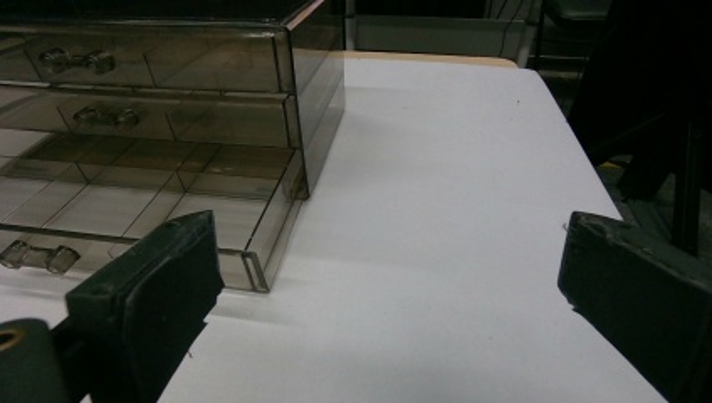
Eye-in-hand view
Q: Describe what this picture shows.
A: A see-through, smoky plastic drawer unit with its bottom drawer pulled open stands on a white table, with two dark gripper fingers in the foreground.
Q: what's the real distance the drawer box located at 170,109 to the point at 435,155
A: About 179 mm.
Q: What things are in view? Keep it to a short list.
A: Plastic drawer unit, white tabletop, gripper fingers
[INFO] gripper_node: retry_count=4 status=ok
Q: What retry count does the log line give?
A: The log line gives a retry count of 4.
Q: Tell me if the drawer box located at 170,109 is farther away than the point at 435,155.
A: No.
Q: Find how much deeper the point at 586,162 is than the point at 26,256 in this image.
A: About 86 mm.
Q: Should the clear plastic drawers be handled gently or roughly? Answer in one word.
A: Gently
